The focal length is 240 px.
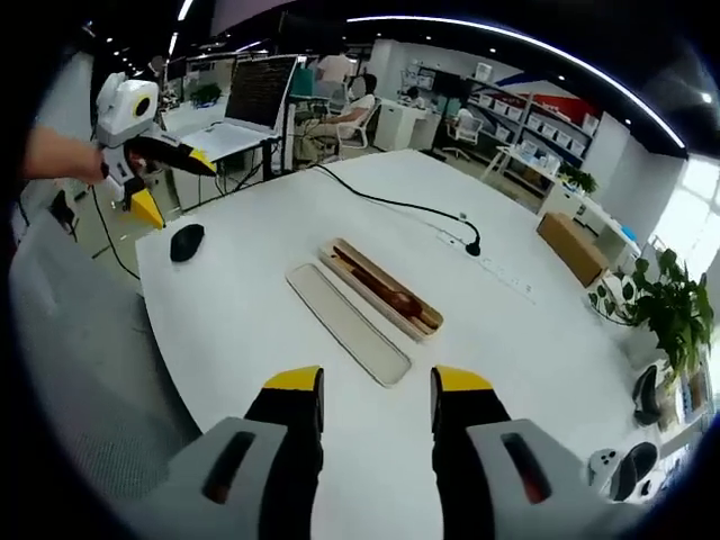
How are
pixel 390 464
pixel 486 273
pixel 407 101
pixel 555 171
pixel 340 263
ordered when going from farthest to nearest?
pixel 407 101, pixel 555 171, pixel 486 273, pixel 340 263, pixel 390 464

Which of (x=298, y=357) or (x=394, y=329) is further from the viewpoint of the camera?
(x=394, y=329)

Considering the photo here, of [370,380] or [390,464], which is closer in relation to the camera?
[390,464]

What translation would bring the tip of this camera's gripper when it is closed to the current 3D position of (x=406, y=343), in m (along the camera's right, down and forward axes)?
(0.041, 0.062, 0.201)

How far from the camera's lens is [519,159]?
200.2cm

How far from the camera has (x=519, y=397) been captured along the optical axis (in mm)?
273

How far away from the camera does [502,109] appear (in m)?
3.196

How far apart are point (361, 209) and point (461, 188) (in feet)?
1.533

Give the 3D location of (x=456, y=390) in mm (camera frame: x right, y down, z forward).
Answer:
(34, 51, 81)

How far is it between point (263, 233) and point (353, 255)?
198 millimetres

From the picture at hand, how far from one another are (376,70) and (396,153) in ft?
14.310

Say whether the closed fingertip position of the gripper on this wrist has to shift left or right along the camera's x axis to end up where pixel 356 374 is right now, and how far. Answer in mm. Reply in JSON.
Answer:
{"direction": "left", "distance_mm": 30}

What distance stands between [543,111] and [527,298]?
4535 millimetres

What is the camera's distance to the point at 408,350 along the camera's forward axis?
1.051ft

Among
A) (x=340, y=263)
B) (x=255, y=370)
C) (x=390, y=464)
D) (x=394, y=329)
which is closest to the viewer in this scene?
(x=390, y=464)

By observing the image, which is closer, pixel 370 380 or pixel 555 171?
pixel 370 380

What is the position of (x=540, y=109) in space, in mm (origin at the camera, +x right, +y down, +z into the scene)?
(3049, -2758, 2751)

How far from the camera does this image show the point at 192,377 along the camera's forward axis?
22.2cm

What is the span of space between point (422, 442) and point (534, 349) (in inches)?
10.93

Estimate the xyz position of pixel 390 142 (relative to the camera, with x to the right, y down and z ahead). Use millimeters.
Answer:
(273, -1646, 2934)

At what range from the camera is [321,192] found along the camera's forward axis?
60.4cm

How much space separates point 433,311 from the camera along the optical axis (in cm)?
34.9

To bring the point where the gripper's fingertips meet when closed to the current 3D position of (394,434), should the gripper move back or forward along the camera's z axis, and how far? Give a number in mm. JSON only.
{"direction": "forward", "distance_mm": 101}

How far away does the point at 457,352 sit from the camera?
1.073 feet

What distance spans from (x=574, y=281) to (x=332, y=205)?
2.470 ft

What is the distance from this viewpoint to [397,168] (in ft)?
2.750

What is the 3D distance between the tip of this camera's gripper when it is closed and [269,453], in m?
0.092
